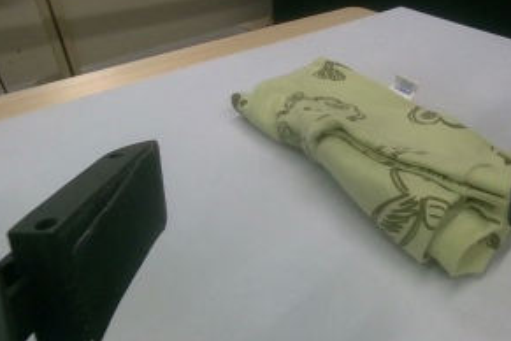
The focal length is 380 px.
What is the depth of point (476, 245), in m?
0.208
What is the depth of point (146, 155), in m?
0.088
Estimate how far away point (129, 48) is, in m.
1.460
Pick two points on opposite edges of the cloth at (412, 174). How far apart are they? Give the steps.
True size ≈ 22.0 cm
Edge pixels: (264, 82), (508, 234)
Apparent size = sqrt((508 - 264)^2 + (234 - 82)^2) = 287 px
